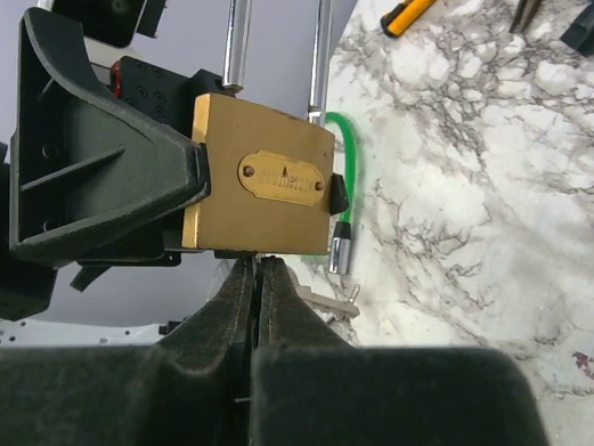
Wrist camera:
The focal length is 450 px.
The 3D distance between pixel 267,114 and pixel 359,126 comes to 17.3 in.
Seen from the camera, pixel 363,112 lies at a depth of 21.9 in.
The distance between the lens and pixel 556,253 is 12.0 in.
Along the camera's viewing axis, pixel 267,114 is 5.3 in out.
Pixel 545,398 sits 11.3 in from the camera.
Taking pixel 561,313 as the reference, pixel 359,126 is farther away by 10.3 in.
